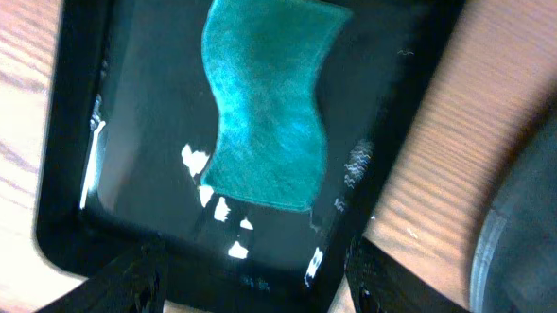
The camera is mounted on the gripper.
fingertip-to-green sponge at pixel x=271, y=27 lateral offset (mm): right by 9
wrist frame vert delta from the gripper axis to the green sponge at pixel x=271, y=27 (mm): up by 53
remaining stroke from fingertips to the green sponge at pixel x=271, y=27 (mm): 122
